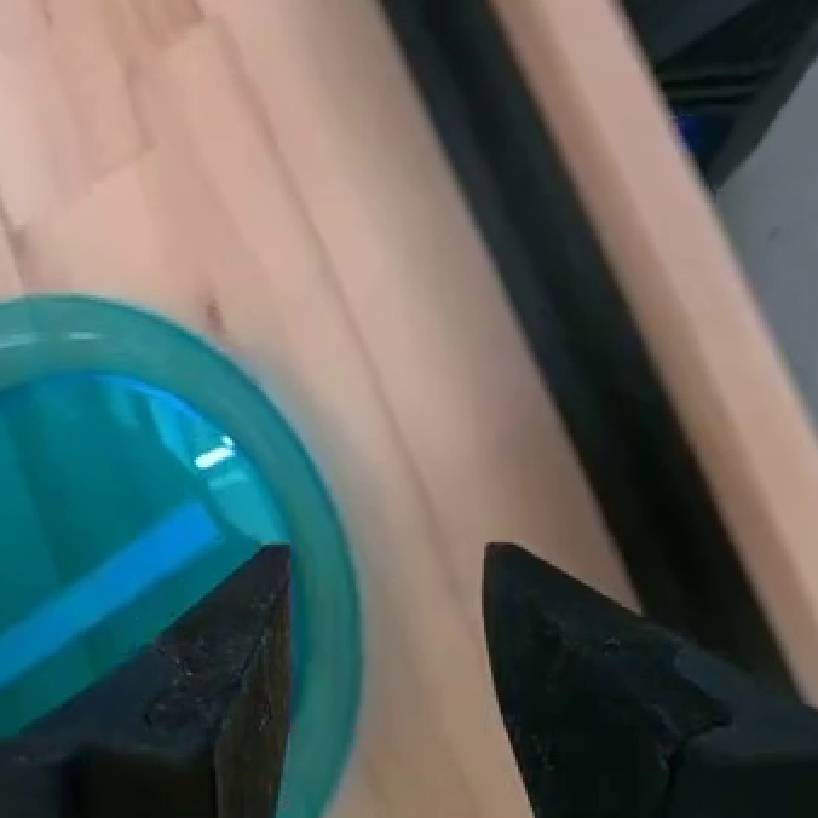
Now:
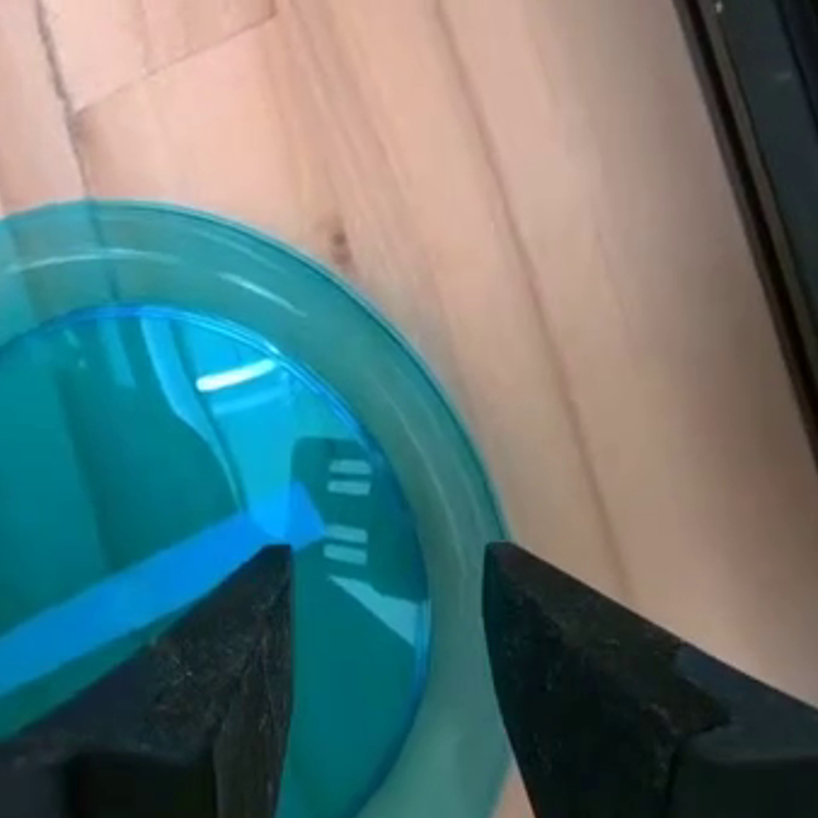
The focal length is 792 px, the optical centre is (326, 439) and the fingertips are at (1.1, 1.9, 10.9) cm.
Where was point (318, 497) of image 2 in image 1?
[216, 518]
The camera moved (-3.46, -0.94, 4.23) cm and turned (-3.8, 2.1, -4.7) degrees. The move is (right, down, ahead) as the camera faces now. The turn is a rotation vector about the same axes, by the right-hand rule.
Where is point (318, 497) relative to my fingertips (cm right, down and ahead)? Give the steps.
Match in image 1: (216, 518)
Lens distortion: small
Without the rotation = (216, 518) rotated by (3.8, -2.1, 4.7) degrees = (183, 455)
Disparity in x = 183 - 318 = -135 px
Pixels from centre = 183 - 326 = -143 px
Depth = (focal length * move right - pixels from centre * move ahead) / disparity = (792 * (-3.46) - (-143) * 4.23) / (-135) = (-2740.32 - (-604.89)) / (-135) = -2135.43 / (-135) = 15.8 cm
Right of the camera = (x - centre x) * depth / focal length = (318 - 326) * 15.8 / 792 = -0.2 cm
Down from the camera = (y - centre y) * depth / focal length = (497 - 439) * 15.8 / 792 = 1.2 cm
Offset = (right, down, depth) - fingertips = (-0.2, 1.2, 15.8) - (1.1, 1.9, 10.9) = (-1.3, -0.7, 4.9) cm
Between the fingers? no
